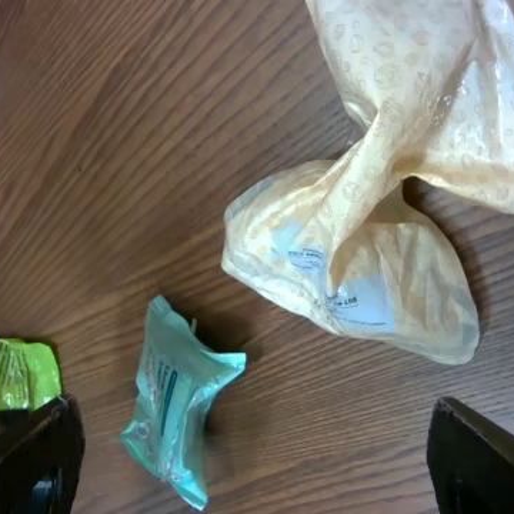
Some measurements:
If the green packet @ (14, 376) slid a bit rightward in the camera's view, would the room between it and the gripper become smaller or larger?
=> Smaller
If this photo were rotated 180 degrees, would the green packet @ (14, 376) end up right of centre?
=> Yes
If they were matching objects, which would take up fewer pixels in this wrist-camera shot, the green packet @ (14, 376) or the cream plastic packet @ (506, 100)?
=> The green packet
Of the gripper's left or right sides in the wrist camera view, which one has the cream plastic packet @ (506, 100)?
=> Right
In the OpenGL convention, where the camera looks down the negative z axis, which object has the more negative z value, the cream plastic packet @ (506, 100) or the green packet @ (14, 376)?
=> The green packet
